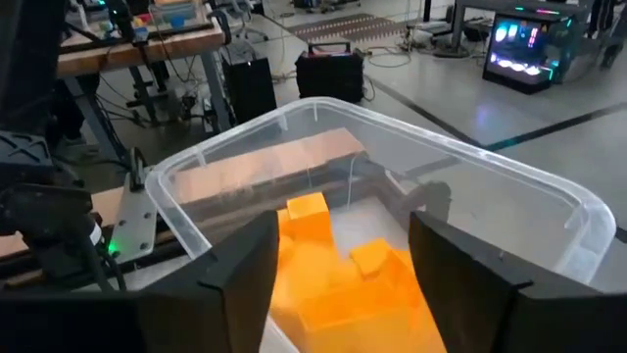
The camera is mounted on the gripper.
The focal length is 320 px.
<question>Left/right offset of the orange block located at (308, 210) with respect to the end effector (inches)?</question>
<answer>left 0.6</answer>
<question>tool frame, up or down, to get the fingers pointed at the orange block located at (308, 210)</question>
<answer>down</answer>
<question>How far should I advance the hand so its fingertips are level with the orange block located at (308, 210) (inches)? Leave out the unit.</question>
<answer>7.0</answer>
